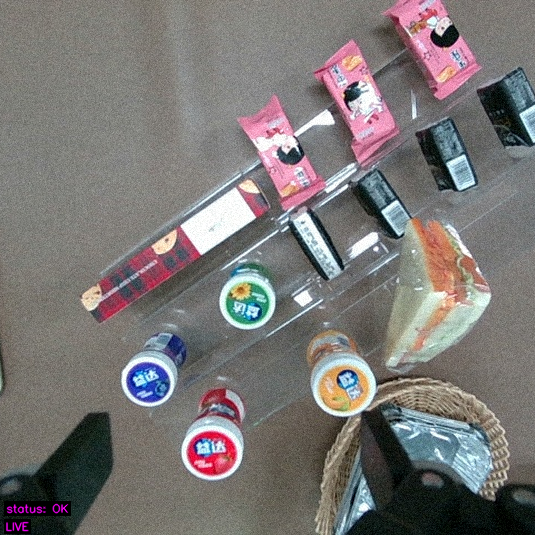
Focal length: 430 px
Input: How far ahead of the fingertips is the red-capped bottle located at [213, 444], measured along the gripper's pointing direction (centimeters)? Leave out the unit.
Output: 20.9
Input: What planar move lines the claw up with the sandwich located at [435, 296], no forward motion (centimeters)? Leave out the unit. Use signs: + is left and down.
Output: (-14.0, -0.7)
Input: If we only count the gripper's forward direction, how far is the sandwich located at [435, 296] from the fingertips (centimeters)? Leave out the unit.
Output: 18.3
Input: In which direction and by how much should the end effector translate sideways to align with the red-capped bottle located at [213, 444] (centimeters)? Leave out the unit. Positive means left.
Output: 3.9
